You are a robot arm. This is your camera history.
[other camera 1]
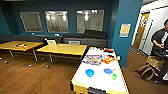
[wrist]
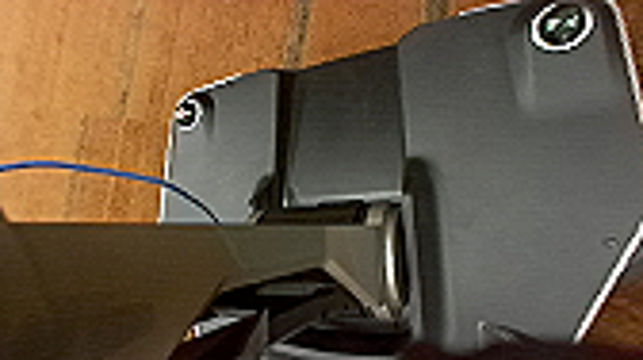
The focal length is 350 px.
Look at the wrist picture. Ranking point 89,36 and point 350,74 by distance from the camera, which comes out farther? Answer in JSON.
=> {"value": "point 89,36"}
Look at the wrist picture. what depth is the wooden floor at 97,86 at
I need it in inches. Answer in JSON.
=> {"value_in": 46.4}
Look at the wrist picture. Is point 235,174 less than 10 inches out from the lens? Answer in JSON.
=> {"value": false}
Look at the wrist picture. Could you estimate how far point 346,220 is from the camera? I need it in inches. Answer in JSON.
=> {"value_in": 13.3}
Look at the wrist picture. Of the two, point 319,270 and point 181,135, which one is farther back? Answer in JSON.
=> {"value": "point 181,135"}
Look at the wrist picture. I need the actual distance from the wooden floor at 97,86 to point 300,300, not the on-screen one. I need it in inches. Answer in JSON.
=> {"value_in": 49.5}
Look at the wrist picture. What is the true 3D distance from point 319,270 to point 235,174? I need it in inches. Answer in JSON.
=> {"value_in": 11.7}
